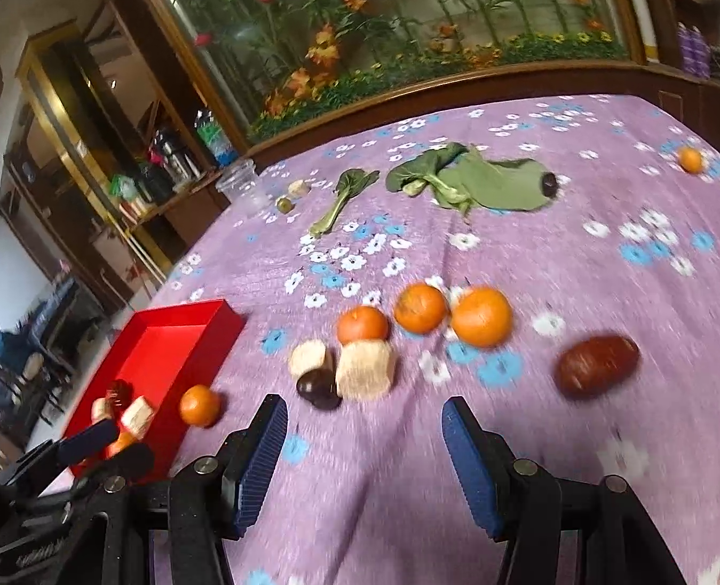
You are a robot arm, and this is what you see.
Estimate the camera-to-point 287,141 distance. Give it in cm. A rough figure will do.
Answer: 133 centimeters.
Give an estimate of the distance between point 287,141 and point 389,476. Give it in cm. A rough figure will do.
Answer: 145 centimeters.
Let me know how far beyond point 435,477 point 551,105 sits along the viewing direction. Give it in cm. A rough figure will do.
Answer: 29 centimeters.
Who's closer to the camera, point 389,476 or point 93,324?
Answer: Point 389,476.
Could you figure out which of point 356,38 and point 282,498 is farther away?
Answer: Point 356,38.
